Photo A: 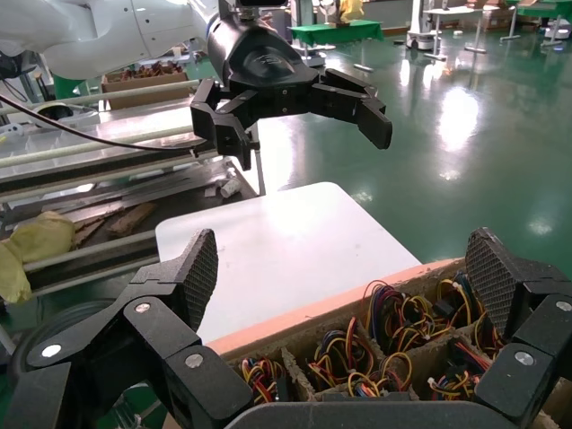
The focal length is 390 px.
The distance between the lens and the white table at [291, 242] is 0.99 m.
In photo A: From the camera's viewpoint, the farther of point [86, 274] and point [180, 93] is point [180, 93].
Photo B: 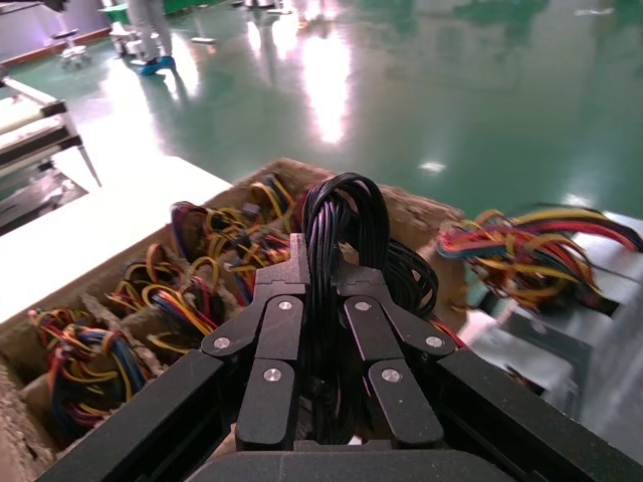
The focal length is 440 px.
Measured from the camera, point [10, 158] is 1.25 m away.
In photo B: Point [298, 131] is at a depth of 2.98 m.
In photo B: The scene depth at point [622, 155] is 2.25 m.
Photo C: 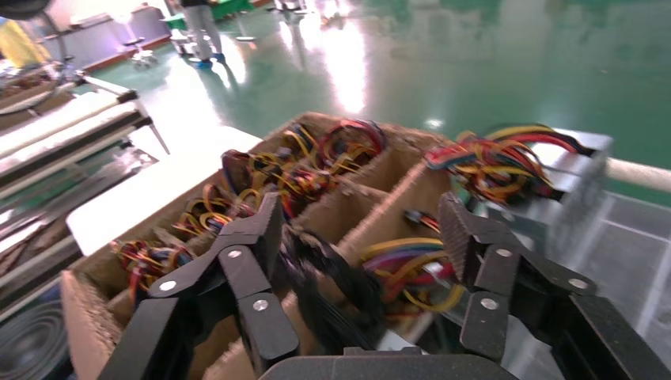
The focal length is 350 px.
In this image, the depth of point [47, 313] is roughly 0.95 m.
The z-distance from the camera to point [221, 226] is 0.36 m.
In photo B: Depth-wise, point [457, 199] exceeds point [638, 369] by 1.74 m.
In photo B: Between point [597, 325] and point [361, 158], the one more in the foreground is point [597, 325].
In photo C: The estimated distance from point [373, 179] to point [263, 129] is 2.51 m.
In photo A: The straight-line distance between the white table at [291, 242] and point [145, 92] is 1.25 m.
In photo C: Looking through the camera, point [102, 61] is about 4.84 m away.
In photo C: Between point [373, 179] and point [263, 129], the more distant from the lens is point [263, 129].
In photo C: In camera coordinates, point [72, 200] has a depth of 1.70 m.
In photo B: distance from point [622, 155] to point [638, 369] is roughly 2.23 m
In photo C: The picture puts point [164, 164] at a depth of 1.11 m.
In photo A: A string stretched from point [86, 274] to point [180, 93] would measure 0.93 m.
